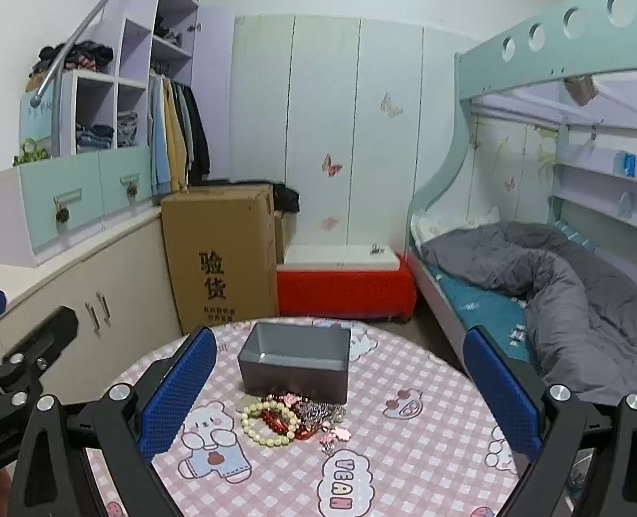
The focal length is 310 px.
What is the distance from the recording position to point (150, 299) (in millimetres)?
1125

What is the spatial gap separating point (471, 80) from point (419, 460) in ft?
5.89

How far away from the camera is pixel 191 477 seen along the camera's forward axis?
262 mm

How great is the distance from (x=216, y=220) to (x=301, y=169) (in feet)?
2.60

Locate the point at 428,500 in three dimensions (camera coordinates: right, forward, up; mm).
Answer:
(109, 235, -258)

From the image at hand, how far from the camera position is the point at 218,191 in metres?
1.31

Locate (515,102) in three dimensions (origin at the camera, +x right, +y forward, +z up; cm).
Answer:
(127.1, 152.1, 100.8)

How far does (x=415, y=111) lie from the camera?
64.61 inches

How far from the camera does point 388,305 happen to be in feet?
5.59

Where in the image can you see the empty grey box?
[296,362]

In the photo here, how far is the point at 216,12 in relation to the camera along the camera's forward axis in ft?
4.41

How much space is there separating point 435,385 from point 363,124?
5.301 ft

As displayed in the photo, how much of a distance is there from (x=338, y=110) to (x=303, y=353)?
5.154 ft

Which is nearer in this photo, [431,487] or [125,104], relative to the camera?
[431,487]

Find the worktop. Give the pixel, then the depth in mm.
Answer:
[390, 476], 273 mm

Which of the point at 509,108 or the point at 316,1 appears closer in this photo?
the point at 316,1

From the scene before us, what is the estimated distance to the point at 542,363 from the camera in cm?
68.0

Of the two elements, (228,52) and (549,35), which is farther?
(228,52)

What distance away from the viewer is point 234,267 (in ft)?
4.10
